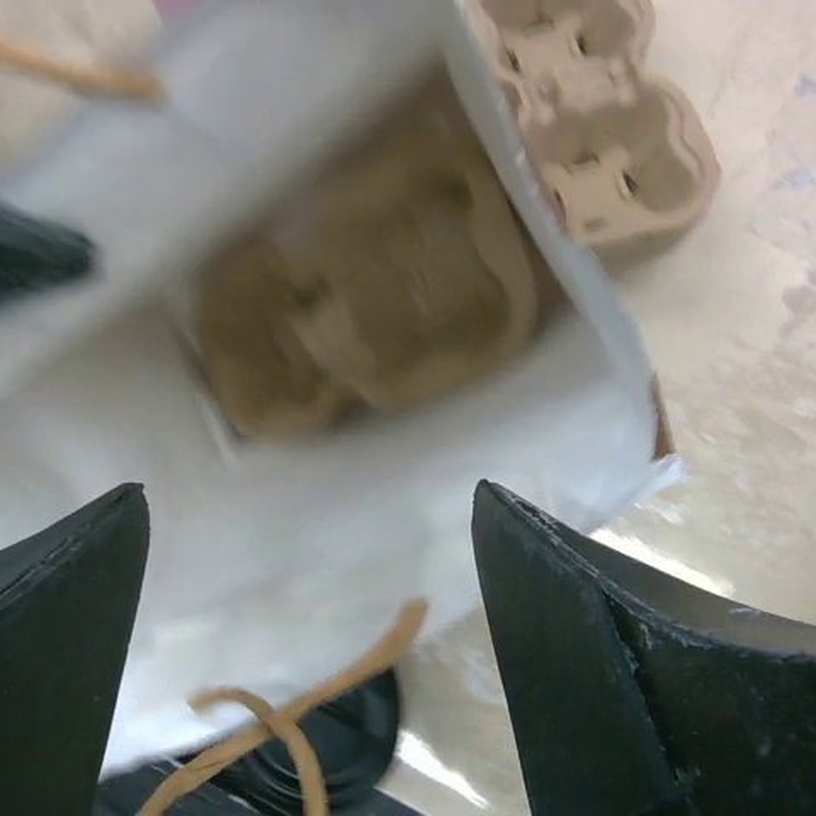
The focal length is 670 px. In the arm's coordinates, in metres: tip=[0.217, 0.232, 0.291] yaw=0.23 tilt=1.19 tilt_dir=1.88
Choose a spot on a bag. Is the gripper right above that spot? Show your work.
Bag: at (136, 186)
Spot straight below the gripper: (398, 581)
Gap right in the picture: about -0.038 m
Gap up in the picture: about 0.073 m
Picture right, in the arm's axes = (cos(yaw), sin(yaw)) = (cos(0.23), sin(0.23)) = (0.974, 0.228)
Picture up, in the arm's axes = (-sin(yaw), cos(yaw)) = (-0.228, 0.974)
Move = gap right * picture right + gap up * picture up = -0.038 * (0.974, 0.228) + 0.073 * (-0.228, 0.974) = (-0.054, 0.062) m
New position = tip + move = (0.217, 0.232) + (-0.054, 0.062) = (0.163, 0.294) m
Length of the move = sqrt((-0.054)^2 + 0.062^2) = 0.082 m
Lined up (within 0.02 m)? 0.082 >= 0.02, so no
